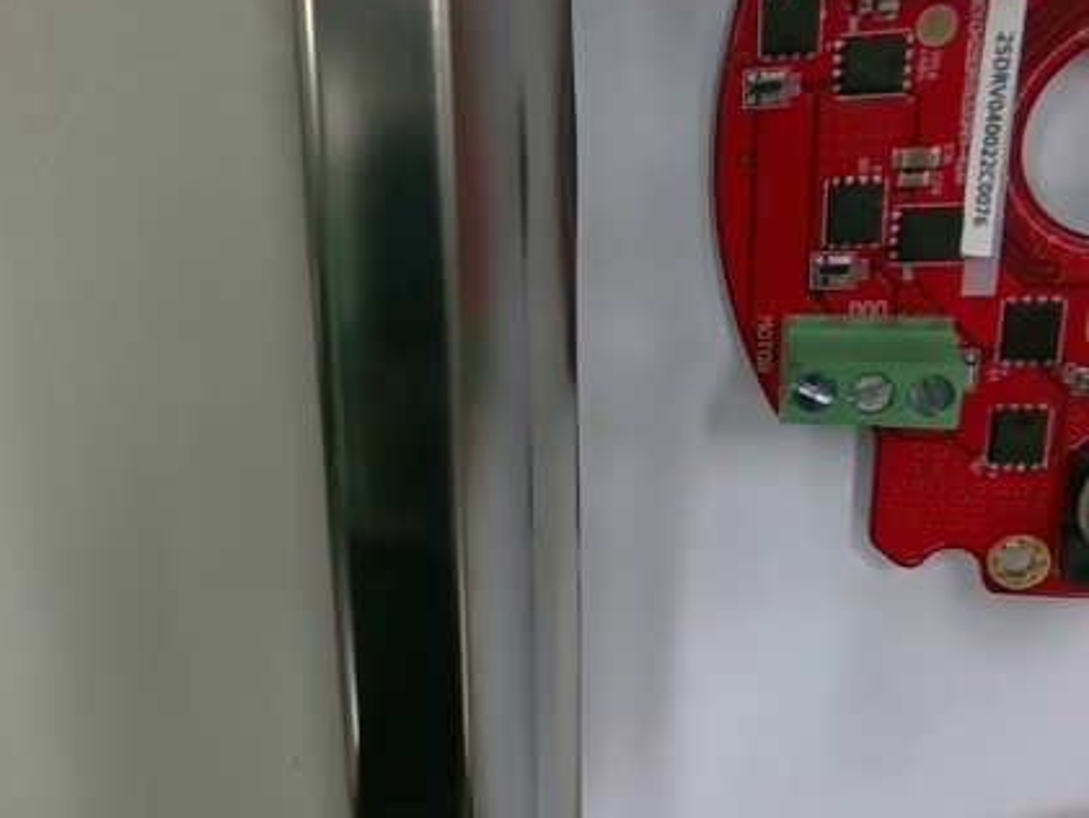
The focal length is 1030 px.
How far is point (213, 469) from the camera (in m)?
0.119
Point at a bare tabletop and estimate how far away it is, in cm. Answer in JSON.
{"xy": [81, 330], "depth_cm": 11.6}
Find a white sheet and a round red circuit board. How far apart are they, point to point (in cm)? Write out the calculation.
White sheet: pixel (676, 718), depth ≈ 12.0 cm
Round red circuit board: pixel (909, 198), depth ≈ 9.8 cm
Offset across the image ≈ 5.7 cm
Depth offset = 12.0 − 9.8 = 2.2 cm
Total distance = √(offset across the image² + depth offset²) = √(5.7² + 2.2²) = 6.1 cm
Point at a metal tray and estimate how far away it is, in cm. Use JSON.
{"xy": [433, 330], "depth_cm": 7.9}
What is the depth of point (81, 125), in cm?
10.9
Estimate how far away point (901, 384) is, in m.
0.090
